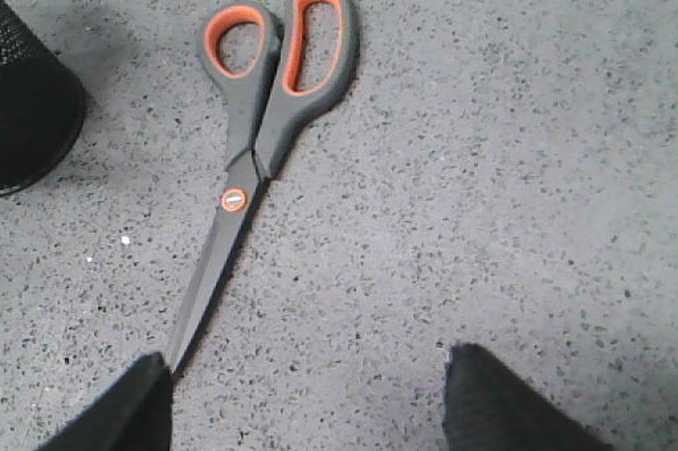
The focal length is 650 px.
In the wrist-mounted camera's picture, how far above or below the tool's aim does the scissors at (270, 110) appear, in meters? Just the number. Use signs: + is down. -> -0.017
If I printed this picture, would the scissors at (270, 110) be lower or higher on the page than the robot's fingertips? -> higher
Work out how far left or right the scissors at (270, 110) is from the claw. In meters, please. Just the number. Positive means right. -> -0.017
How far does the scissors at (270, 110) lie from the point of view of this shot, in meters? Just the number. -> 0.286
